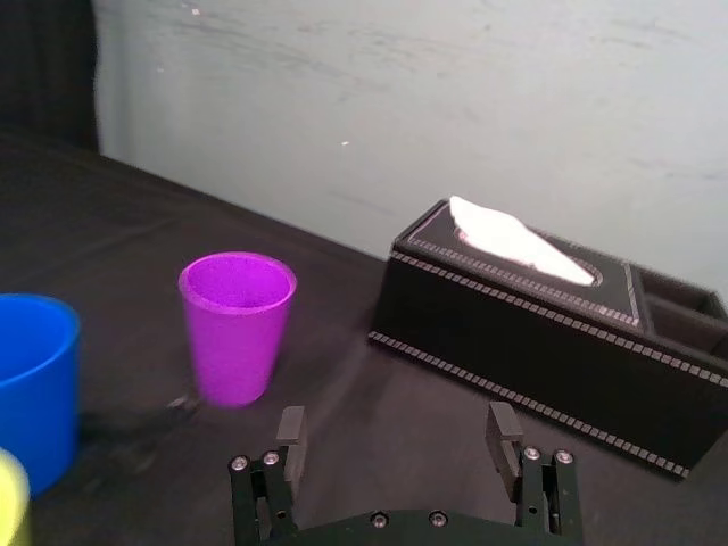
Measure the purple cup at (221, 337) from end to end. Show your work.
Real span: about 9.5 cm
Edge pixels: (204, 398), (246, 252)
Span in the image = sqrt((246 - 204)^2 + (398 - 252)^2) = 152 px
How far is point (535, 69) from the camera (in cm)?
59.0
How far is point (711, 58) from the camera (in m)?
0.514
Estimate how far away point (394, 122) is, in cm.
69.4
